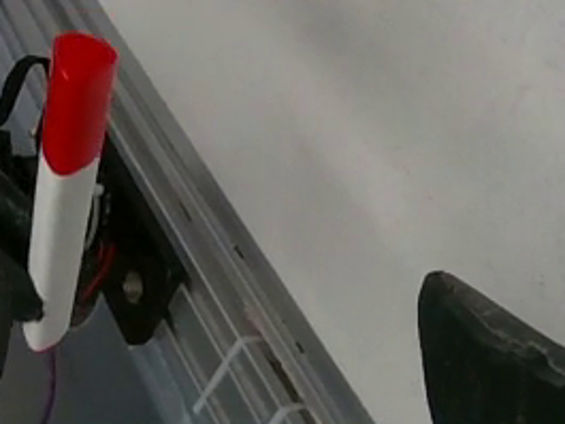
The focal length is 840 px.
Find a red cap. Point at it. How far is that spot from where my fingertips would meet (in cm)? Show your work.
Where the fingertips would meet: at (212, 288), depth ~ 14.9 cm
Red cap: at (84, 60), depth ~ 15.4 cm
Ahead = object depth - fingertip depth = 15.4 - 14.9 = 0.5 cm
Right of the fingertips ~ -2.4 cm
Down from the fingertips ~ -4.2 cm
Total distance = sqrt(ahead**2 + right**2 + down**2) = sqrt(0.5**2 + (-2.4)**2 + (-4.2)**2) = 4.9 cm
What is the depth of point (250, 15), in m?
0.452
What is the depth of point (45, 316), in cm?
21.9
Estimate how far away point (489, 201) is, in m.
0.328
